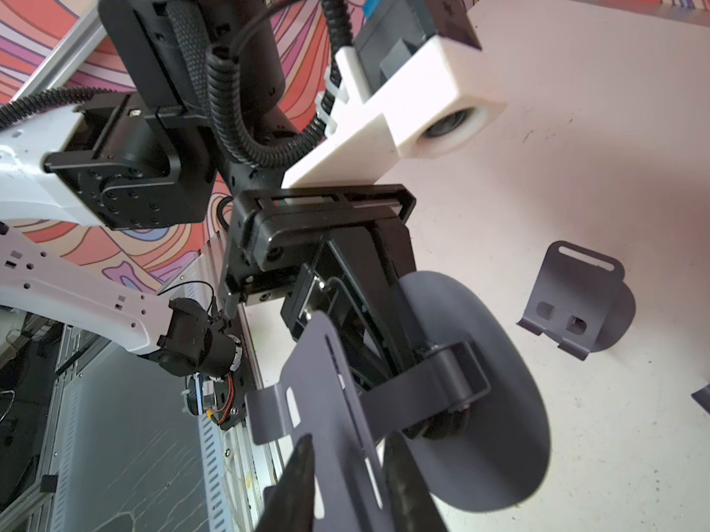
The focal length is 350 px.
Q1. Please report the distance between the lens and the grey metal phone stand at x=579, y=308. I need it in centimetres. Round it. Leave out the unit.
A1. 31

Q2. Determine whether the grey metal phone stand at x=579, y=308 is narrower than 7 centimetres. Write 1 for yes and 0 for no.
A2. 0

